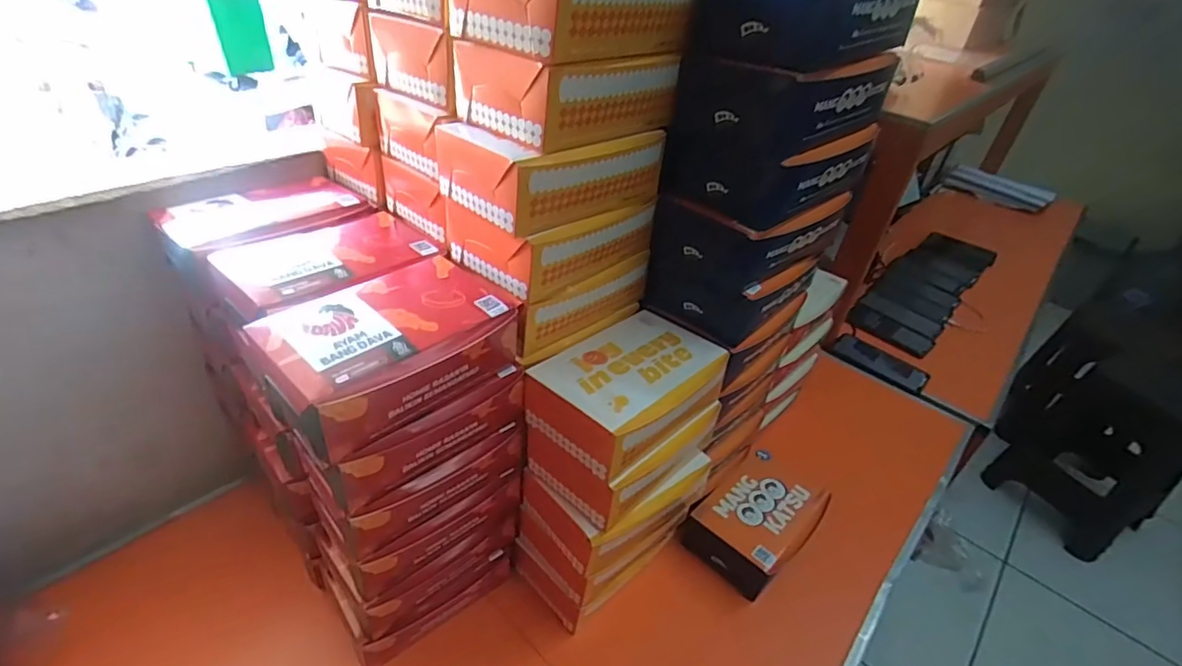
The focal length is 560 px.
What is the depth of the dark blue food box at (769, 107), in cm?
50.5
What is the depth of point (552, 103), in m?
0.441
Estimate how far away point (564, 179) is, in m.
0.464
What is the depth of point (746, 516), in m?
0.690
